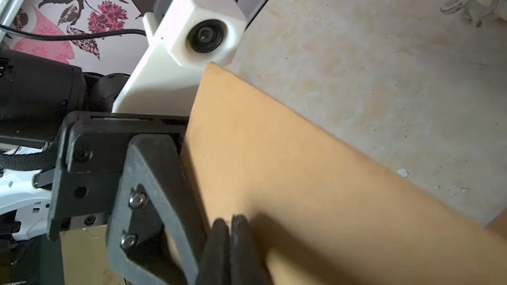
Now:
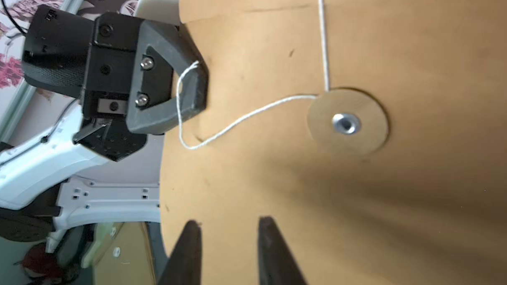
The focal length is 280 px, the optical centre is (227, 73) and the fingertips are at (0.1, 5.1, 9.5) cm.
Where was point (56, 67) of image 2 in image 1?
[11, 132]
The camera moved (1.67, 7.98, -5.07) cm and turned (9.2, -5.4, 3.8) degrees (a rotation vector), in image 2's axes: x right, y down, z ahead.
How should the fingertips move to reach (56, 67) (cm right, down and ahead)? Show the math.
In image 1: (11, 132)
Lens distortion: small
With the camera's turn undone = (11, 132) rotated by (-9.2, 5.4, -3.8) degrees = (47, 189)
Shift in y = 189 - 67 = 122 px
Pixels from centre = 189 - 73 = 116 px
Depth = (focal length × move down - pixels from centre × move ahead) / shift = (280 × 7.98 - 116 × (-5.07)) / 122 = (2234.4 - (-588.12)) / 122 = 2822.52 / 122 = 23.1 cm
Right of the camera = (x - centre x) × depth / focal length = (56 - 227) × 23.1 / 280 = -14.1 cm
Down from the camera = (y - centre y) × depth / focal length = (67 - 73) × 23.1 / 280 = -0.5 cm
From the fingertips = (right, down, depth) - fingertips = (-14.1, -0.5, 23.1) - (0.1, 5.1, 9.5) = (-14.2, -5.6, 13.6) cm
Between the fingers? no
